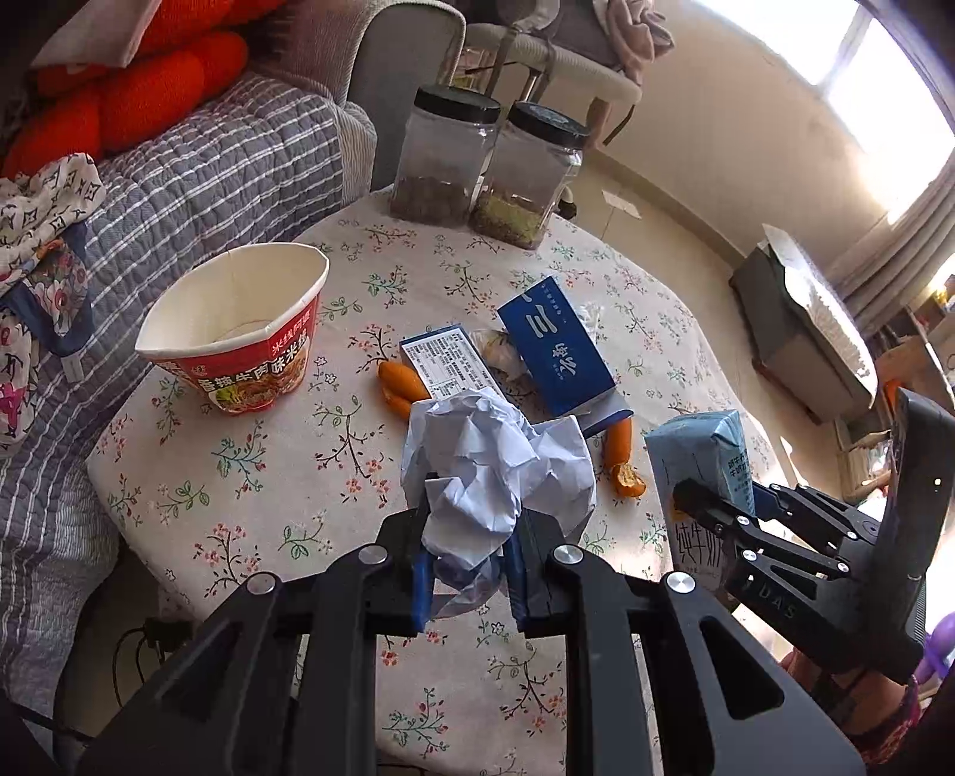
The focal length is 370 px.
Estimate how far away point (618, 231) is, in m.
1.109
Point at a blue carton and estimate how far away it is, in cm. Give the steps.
Position in the image: (568, 370)
Endpoints: (522, 293), (601, 430)
Size in pixels = sqrt((601 - 522)**2 + (430 - 293)**2) = 158 px
Physical size ~ 12.7 cm
Distance from the camera = focal length * physical size / size in pixels = 370 * 12.7 / 158 = 29.7 cm
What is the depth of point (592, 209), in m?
1.136
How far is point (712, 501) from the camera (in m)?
0.153
